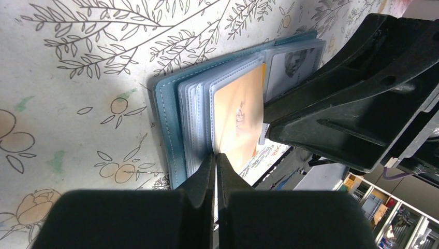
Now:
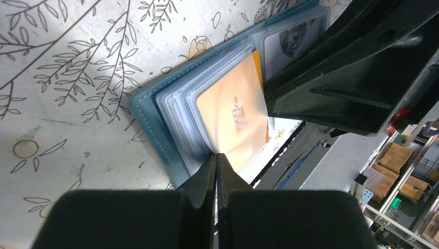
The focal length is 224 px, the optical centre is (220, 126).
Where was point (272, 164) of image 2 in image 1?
[263, 179]
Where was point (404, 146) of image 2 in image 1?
hidden
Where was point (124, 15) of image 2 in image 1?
[217, 21]
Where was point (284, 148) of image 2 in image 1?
[275, 167]
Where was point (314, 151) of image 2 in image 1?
[293, 176]
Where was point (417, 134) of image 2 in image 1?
[357, 187]
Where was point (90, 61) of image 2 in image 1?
[186, 48]
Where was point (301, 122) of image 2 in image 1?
[290, 145]
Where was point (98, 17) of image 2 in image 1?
[203, 17]
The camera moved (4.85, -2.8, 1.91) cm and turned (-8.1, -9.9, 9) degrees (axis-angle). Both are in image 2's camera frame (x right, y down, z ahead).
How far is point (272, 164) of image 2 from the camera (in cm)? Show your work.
Match in image 1: (263, 179)
Lens distortion: small
Without the rotation = (263, 179) rotated by (8.1, 9.9, -9) degrees = (309, 138)
Parallax in x = 309 - 272 = 37 px
Pixels from centre = 309 - 220 = 89 px
Depth = (focal length * move right - pixels from centre * move ahead) / parallax = (224 * 4.85 - 89 * 1.91) / 37 = (1086.4 - 169.99) / 37 = 916.41 / 37 = 24.8 cm
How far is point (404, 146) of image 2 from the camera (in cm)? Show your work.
Match in image 1: hidden, so can't triangulate
Depth by eye ≈ 339.1 cm
